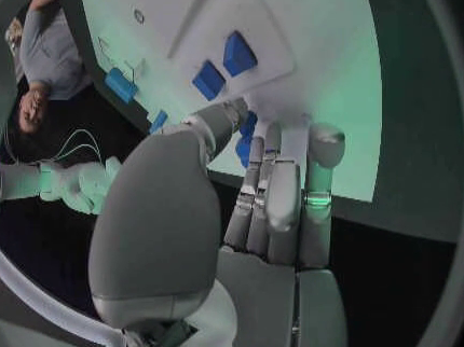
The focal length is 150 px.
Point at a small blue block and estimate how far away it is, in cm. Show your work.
Pixel: (239, 57)
Endpoints: (227, 42), (246, 70)
Size in pixels = √((246 - 227)² + (70 - 42)²) = 34 px
Physical size ≈ 1.9 cm
Depth = focal length · physical size / size in pixels = 150 · 1.9 / 34 = 8.4 cm
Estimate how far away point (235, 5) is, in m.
0.07
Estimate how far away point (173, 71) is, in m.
0.15
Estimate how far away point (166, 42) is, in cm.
11.0
